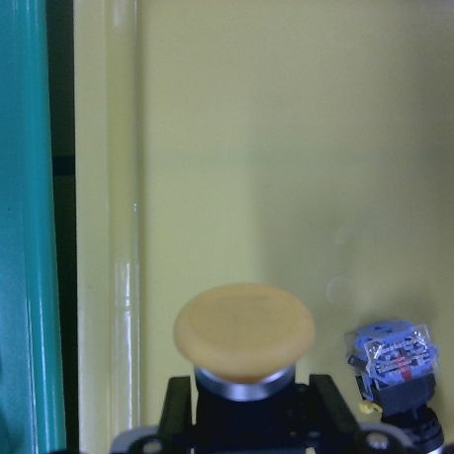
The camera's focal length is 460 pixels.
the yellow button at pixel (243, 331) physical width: 4.2 centimetres
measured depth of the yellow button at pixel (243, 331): 14.1 centimetres
